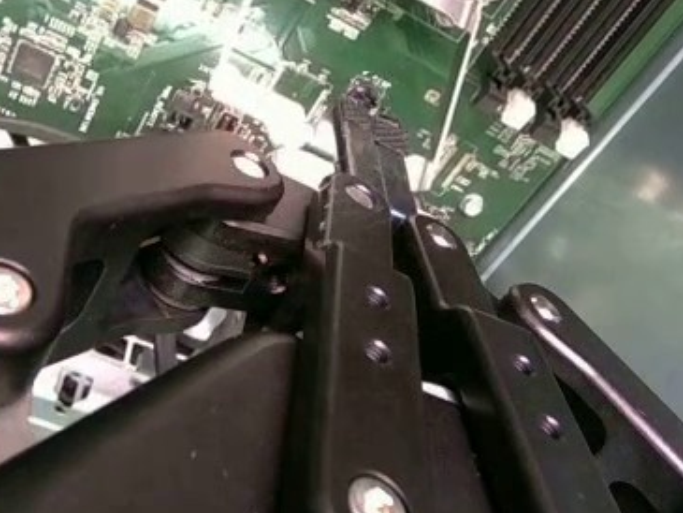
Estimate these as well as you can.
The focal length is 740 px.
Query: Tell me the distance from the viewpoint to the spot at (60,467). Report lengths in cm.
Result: Depth: 6.2 cm.
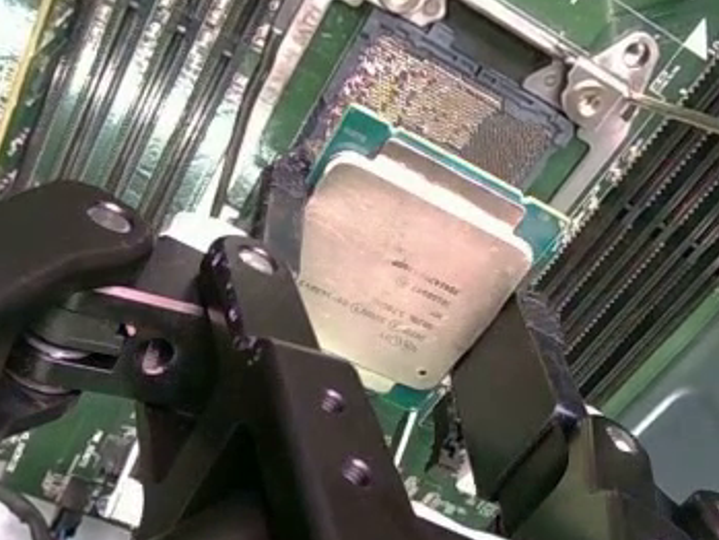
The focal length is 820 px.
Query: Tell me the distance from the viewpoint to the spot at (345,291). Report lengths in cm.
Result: Depth: 15.2 cm.
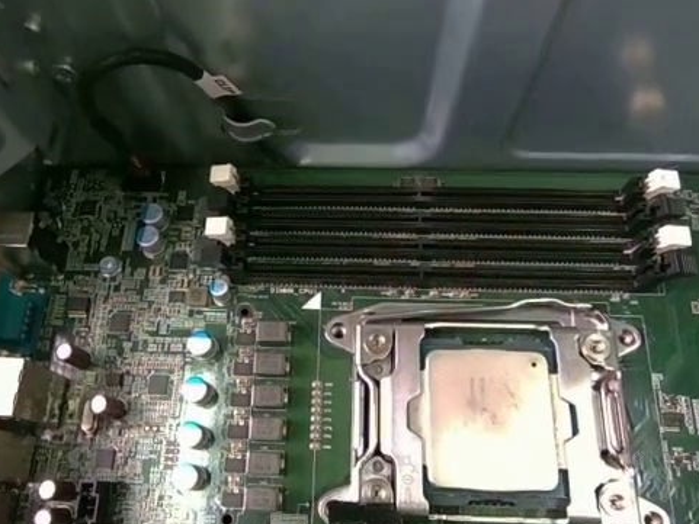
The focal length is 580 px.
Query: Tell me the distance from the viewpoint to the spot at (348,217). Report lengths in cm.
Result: Depth: 20.5 cm.
